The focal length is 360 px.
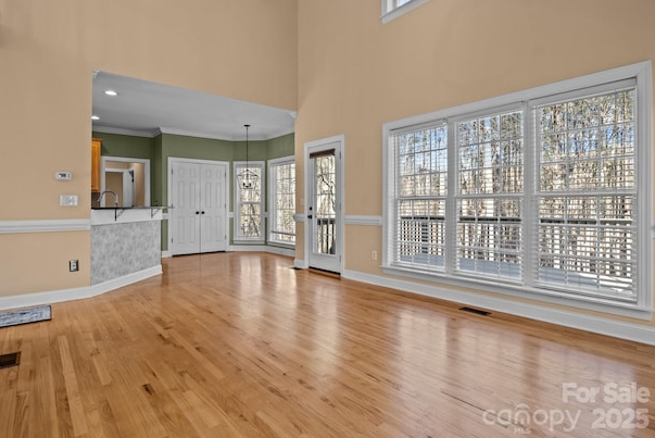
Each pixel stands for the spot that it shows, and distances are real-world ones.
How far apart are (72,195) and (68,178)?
0.19 metres

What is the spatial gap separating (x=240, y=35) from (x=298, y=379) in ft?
17.0

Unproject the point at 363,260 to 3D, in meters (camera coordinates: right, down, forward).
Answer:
(0.52, 0.60, 5.22)

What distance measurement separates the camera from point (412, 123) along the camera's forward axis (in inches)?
177

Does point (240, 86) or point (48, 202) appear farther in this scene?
point (240, 86)

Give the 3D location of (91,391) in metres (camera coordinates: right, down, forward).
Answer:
(-1.37, 1.00, 2.10)

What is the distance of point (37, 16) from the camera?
3873mm

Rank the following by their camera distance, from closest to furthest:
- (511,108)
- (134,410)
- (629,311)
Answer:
(134,410) < (629,311) < (511,108)

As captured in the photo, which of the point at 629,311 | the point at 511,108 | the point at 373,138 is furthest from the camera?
the point at 373,138

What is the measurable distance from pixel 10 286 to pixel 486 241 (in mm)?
5098

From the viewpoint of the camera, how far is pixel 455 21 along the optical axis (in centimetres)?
400

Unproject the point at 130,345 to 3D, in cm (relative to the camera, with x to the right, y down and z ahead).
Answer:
(-154, 99, 282)

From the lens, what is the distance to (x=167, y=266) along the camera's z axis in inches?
256

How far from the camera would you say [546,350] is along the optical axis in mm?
2712

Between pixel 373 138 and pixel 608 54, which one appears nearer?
pixel 608 54

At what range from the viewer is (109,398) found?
79.5 inches

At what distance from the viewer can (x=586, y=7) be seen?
3.08 m

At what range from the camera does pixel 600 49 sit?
9.93 ft

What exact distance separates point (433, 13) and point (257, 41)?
286 centimetres

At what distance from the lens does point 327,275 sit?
18.5 feet

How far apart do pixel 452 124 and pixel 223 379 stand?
348cm

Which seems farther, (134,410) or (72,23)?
(72,23)

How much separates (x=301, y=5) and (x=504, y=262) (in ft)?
17.5
